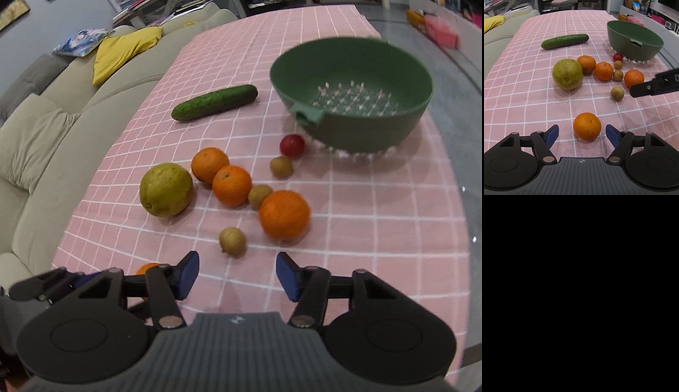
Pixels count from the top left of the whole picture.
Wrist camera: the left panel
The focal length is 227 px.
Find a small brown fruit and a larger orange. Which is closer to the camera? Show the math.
Small brown fruit: at (232, 241), depth ≈ 21.2 cm
Larger orange: at (284, 215), depth ≈ 18.8 cm
Compare the depths: 18.8 < 21.2
Answer: larger orange
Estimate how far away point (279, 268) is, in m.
0.126
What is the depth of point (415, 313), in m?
0.048
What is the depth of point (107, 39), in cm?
98.8
